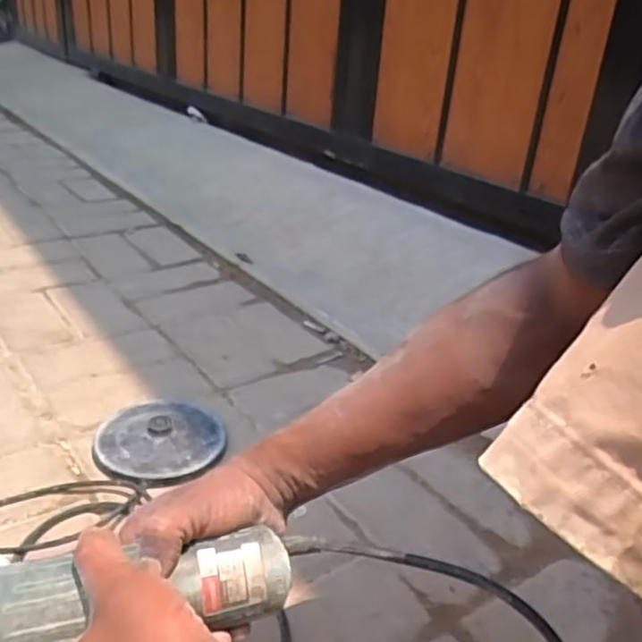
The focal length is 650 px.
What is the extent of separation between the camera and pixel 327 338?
98.9 centimetres

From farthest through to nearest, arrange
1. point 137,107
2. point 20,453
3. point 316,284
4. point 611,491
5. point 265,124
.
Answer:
1. point 137,107
2. point 265,124
3. point 316,284
4. point 20,453
5. point 611,491

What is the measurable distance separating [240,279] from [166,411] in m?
0.42

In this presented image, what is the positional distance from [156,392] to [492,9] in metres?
0.75

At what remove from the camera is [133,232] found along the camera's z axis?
1307mm

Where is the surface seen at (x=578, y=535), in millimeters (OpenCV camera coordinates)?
(86, 71, 215)

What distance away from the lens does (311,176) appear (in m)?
1.45

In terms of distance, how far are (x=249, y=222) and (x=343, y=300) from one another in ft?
1.23

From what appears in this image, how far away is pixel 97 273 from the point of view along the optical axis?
1.15 metres

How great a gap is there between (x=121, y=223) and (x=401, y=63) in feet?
2.11

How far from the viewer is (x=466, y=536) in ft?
2.18

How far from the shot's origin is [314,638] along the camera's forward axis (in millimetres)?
547

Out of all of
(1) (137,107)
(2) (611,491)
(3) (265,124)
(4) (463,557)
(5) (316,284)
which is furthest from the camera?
(1) (137,107)

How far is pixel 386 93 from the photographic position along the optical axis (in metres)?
1.21

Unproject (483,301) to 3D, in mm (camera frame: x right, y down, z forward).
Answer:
(104, -12, 412)

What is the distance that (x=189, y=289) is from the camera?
1129mm

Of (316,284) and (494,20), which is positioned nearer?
(494,20)

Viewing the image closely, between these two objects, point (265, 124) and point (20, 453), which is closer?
point (20, 453)

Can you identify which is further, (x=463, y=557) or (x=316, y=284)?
(x=316, y=284)

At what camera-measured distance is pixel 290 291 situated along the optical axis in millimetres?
1126

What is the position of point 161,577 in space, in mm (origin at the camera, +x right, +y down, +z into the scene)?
(-89, 143, 360)

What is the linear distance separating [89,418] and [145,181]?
98.3 centimetres

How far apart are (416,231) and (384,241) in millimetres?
61
